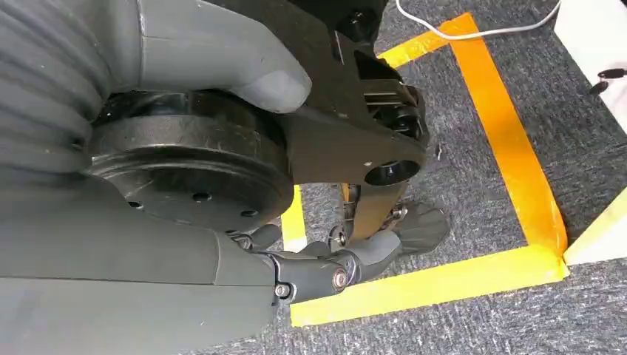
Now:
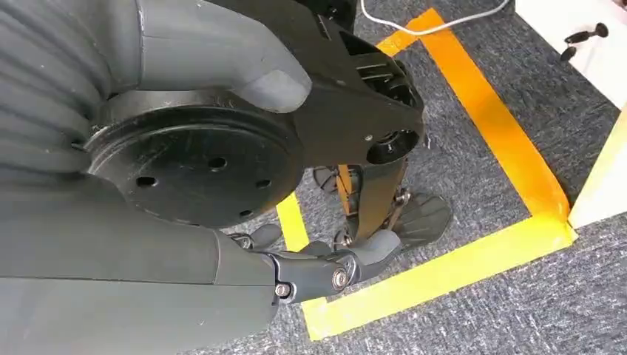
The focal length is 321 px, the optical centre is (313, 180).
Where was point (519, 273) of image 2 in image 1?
[504, 298]
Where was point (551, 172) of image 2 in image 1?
[556, 205]
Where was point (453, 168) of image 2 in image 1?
[459, 183]
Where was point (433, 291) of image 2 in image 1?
[417, 301]
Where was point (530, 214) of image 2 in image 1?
[526, 243]
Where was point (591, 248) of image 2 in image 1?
[580, 287]
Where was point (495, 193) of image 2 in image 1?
[495, 216]
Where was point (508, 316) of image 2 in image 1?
[485, 338]
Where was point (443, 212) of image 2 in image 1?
[440, 226]
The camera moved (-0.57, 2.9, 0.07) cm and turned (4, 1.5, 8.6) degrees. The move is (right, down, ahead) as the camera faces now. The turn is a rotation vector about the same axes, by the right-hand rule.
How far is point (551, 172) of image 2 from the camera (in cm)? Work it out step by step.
In image 1: (556, 205)
Lens distortion: small
Corrected for the turn = (556, 205) rotated by (-4, -1.5, -8.6) degrees = (547, 191)
Parallax in y = 191 - 172 = 19 px
Pixels from centre = 191 - 180 = 11 px
Depth = (focal length * move down - pixels from centre * move ahead) / parallax = (321 * 2.9 - 11 * 0.07) / 19 = (930.9 - 0.77) / 19 = 930.13 / 19 = 49.0 cm
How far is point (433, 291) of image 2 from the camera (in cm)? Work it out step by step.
In image 1: (417, 301)
Lens distortion: small
Corrected for the turn = (417, 301) rotated by (-4, -1.5, -8.6) degrees = (429, 309)
Parallax in y = 309 - 291 = 18 px
Pixels from centre = 309 - 180 = 129 px
Depth = (focal length * move down - pixels from centre * move ahead) / parallax = (321 * 2.9 - 129 * 0.07) / 18 = (930.9 - 9.03) / 18 = 921.87 / 18 = 51.2 cm
